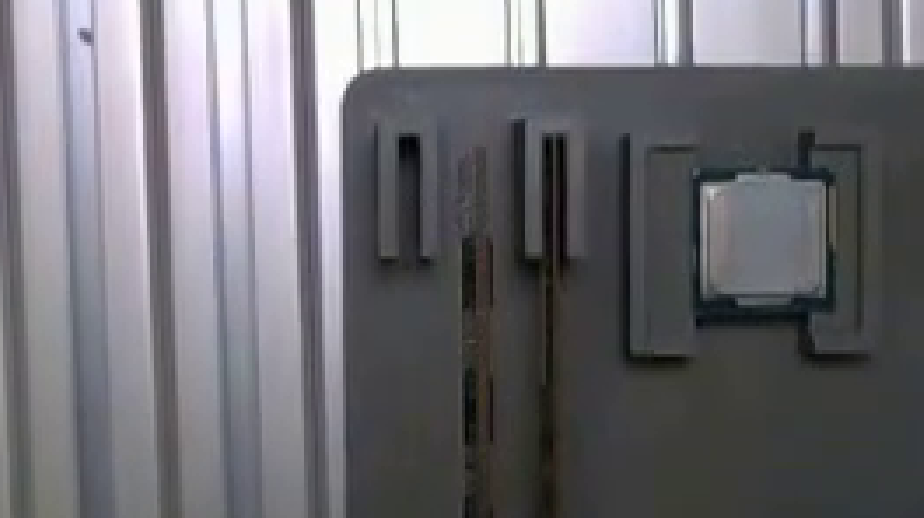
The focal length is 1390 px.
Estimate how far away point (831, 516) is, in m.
0.365
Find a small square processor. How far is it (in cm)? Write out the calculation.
Pixel: (768, 243)
Opposite edges: (764, 169), (764, 309)
Apparent span = 309 − 169 = 140 px
Real span ≈ 3.5 cm
Distance from the camera = focal length × real span ÷ apparent span = 1390 × 3.5 ÷ 140 = 34.8 cm
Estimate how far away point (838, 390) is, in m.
0.363
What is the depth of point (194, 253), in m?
0.365
